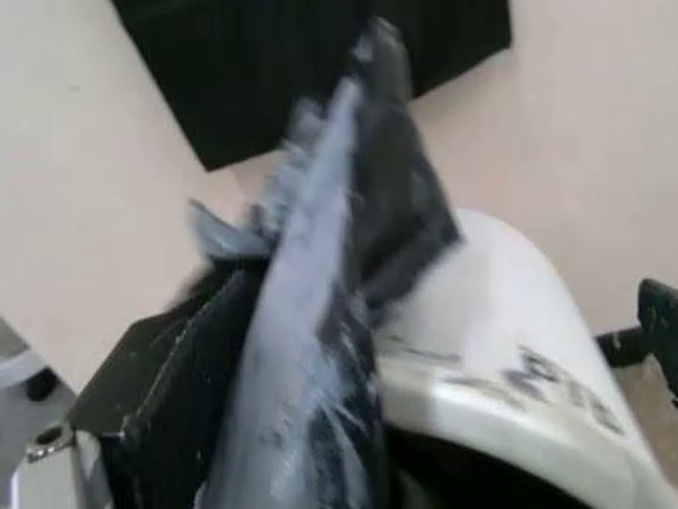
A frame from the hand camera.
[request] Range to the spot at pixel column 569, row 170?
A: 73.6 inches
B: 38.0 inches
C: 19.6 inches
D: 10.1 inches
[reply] C
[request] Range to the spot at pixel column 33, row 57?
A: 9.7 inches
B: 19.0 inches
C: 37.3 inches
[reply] B
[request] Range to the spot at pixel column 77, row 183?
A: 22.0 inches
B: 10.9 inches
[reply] A
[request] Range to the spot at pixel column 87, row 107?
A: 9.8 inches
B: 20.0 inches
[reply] B
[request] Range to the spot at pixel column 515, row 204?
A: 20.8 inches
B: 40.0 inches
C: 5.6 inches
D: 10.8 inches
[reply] A
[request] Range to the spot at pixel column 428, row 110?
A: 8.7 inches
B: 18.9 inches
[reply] B
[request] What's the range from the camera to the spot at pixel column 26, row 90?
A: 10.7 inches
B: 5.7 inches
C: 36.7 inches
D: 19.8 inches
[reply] D
